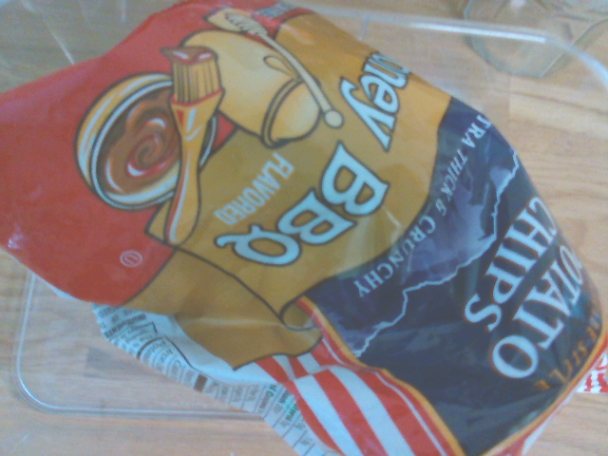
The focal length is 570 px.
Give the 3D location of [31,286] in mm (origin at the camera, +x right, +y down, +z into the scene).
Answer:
(-127, 30, 271)

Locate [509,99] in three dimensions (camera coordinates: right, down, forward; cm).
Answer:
(11.9, -7.2, 33.6)

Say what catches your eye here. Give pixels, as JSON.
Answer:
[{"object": "chip bag", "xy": [314, 237]}]

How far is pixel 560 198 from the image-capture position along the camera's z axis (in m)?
0.323

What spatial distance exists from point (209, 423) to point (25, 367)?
0.283 ft

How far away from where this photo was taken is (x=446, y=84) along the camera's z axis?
333mm

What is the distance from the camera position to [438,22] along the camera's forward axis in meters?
0.345

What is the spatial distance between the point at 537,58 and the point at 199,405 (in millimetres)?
274

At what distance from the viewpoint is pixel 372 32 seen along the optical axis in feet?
1.106

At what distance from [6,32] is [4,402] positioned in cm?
18.7

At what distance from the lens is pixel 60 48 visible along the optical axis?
306 millimetres

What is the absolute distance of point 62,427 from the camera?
25.6 cm

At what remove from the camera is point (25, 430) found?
0.833 feet

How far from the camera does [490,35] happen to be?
0.348 m

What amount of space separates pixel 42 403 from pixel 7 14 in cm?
20.1
